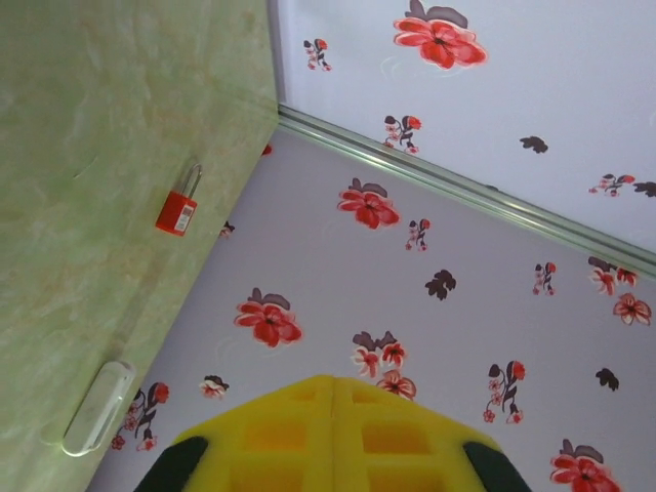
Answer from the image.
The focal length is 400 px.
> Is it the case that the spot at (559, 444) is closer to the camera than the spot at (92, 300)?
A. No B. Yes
A
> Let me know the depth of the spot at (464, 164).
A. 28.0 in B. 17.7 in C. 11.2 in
A
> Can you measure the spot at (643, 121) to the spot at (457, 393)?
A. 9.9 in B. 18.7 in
B
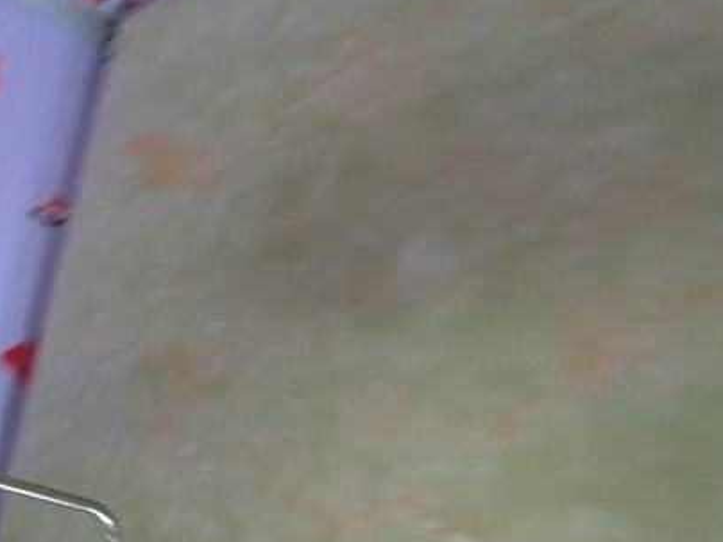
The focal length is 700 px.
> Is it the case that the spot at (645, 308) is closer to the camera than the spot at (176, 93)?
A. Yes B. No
A
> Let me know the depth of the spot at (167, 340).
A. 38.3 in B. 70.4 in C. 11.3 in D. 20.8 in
D
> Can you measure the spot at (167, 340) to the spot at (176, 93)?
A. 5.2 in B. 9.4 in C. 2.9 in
B
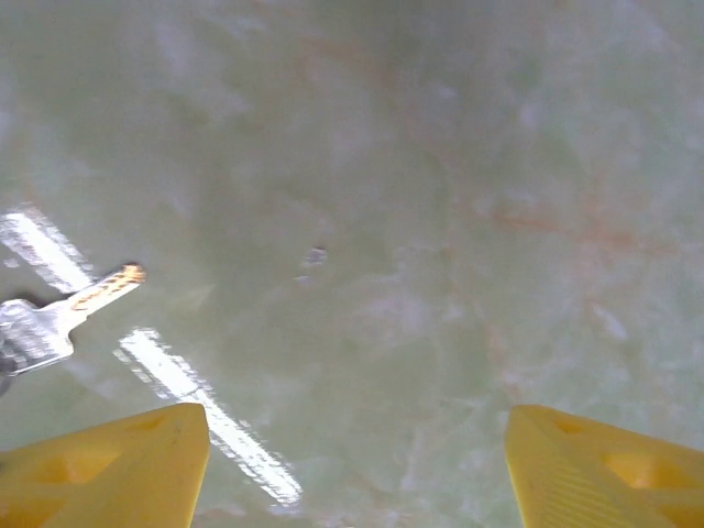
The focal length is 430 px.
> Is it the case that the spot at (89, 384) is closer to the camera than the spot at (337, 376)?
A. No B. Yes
B
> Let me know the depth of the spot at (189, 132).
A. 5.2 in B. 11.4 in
A
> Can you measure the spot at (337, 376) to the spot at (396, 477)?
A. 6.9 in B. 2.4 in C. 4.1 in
B
